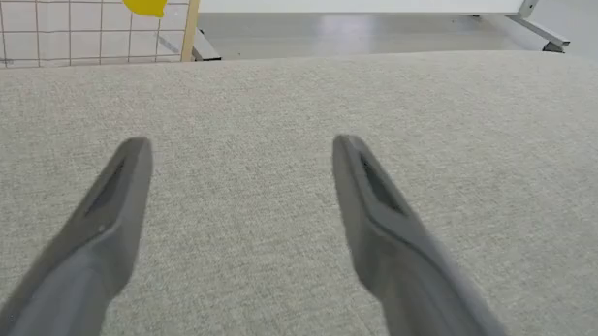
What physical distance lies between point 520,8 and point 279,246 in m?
1.621

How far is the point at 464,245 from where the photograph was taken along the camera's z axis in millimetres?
228

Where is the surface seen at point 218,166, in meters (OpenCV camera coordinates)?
(-0.038, -0.001, 0.222)

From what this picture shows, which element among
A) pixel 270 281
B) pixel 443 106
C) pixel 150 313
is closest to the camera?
pixel 150 313

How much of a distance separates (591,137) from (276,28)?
2.915ft

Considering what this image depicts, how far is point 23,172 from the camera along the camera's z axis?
184mm

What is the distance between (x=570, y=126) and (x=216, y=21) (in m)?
0.834

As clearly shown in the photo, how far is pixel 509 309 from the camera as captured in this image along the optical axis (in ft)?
0.677

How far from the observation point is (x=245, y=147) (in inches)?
9.45

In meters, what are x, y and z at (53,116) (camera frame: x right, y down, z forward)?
(-0.121, -0.025, 0.218)

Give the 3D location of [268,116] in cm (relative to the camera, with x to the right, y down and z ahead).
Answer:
(-1.8, -3.0, 26.8)

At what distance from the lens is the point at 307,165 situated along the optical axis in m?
0.241

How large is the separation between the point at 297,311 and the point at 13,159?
5.23 inches

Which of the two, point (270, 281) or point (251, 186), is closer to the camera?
point (270, 281)

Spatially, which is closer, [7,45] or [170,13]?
[7,45]

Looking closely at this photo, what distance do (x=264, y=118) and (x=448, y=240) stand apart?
11.0 centimetres

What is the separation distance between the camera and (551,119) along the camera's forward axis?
0.363m

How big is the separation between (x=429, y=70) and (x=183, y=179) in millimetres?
245

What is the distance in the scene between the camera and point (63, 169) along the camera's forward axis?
0.191 m

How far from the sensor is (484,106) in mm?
352

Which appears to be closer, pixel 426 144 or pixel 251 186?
pixel 251 186

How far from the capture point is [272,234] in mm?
198

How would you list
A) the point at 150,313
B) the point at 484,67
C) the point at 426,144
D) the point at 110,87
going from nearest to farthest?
the point at 150,313, the point at 110,87, the point at 426,144, the point at 484,67
